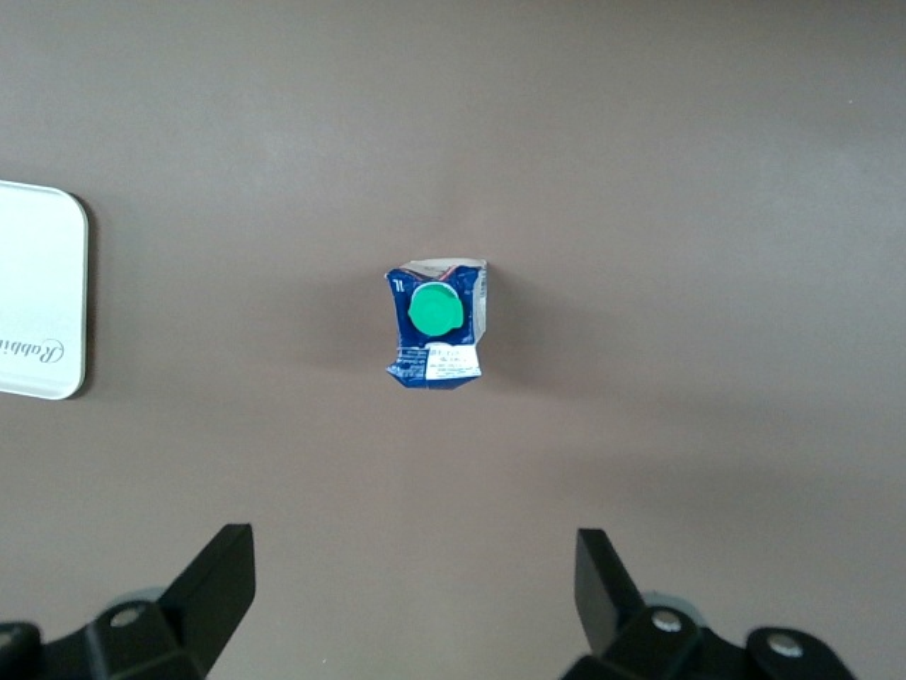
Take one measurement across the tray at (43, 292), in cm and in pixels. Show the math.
Real size ≈ 22.2 cm
Edges: (44, 187), (44, 398)
Size in the image = 398 − 187 = 211 px
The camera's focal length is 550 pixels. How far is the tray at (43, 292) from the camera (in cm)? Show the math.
Depth = focal length × real size ÷ size in the image = 550 × 22.2 ÷ 211 = 57.9 cm
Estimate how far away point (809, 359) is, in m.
0.527
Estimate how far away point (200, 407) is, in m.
0.584
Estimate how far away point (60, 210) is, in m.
0.549
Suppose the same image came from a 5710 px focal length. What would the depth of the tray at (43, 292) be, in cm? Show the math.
Depth = focal length × real size ÷ size in the image = 5710 × 22.2 ÷ 211 = 600.8 cm
